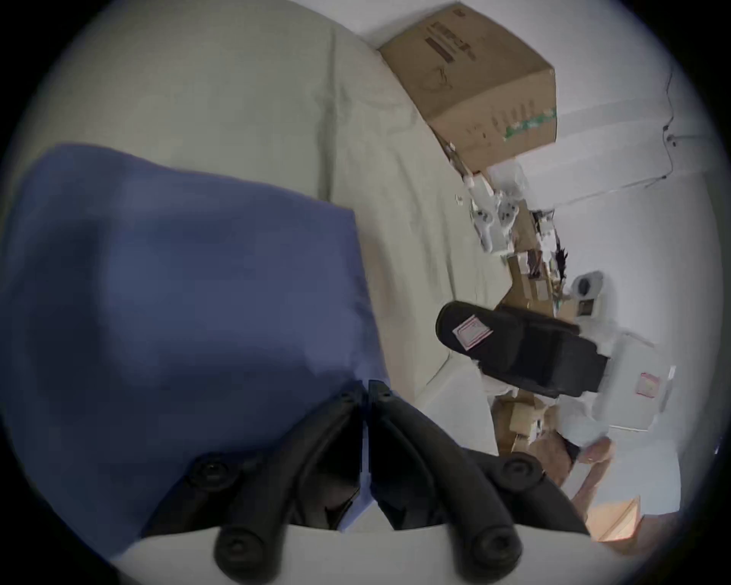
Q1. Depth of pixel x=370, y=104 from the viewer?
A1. approx. 10.4 inches

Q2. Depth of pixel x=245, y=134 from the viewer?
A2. approx. 4.5 inches

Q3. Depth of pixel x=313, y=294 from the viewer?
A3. approx. 5.0 inches

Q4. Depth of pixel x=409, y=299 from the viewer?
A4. approx. 8.2 inches

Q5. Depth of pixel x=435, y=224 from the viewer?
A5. approx. 11.9 inches

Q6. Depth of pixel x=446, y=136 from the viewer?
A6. approx. 24.0 inches

